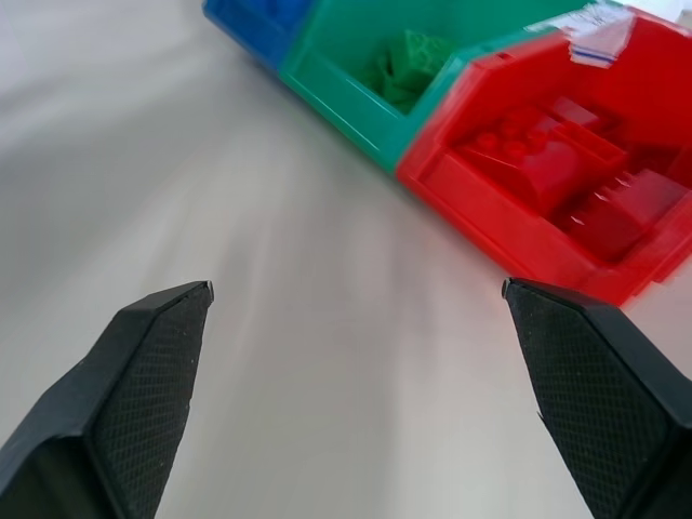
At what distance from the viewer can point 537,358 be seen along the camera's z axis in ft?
0.286

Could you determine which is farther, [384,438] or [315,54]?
[315,54]

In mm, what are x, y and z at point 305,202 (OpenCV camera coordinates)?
(-20, -33, 256)

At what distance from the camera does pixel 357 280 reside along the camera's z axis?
0.725 ft

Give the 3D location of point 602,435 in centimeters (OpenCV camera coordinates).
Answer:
(4.1, 2.8, 6.7)

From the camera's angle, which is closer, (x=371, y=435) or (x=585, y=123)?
(x=371, y=435)

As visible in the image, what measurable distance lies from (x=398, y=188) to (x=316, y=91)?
79mm

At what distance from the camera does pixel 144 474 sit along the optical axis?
67 millimetres

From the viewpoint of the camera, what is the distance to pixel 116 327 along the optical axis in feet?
0.233

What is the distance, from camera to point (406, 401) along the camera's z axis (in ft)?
0.598

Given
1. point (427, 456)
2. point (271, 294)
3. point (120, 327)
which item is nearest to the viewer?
point (120, 327)

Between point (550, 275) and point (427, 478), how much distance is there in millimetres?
107

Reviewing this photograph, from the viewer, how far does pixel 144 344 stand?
2.66 inches

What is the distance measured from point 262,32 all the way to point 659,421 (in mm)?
307

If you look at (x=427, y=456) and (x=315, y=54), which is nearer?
(x=427, y=456)

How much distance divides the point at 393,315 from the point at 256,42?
212 millimetres

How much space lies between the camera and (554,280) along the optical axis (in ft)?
0.652

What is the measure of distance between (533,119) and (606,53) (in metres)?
0.080

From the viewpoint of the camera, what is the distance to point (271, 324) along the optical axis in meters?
0.203

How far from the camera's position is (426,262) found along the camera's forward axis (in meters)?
0.229

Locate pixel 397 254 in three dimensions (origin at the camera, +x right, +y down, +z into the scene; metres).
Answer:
(0.031, -0.002, 0.232)

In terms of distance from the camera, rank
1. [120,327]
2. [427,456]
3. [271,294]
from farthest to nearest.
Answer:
[271,294] > [427,456] > [120,327]

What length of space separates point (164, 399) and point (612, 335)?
75mm
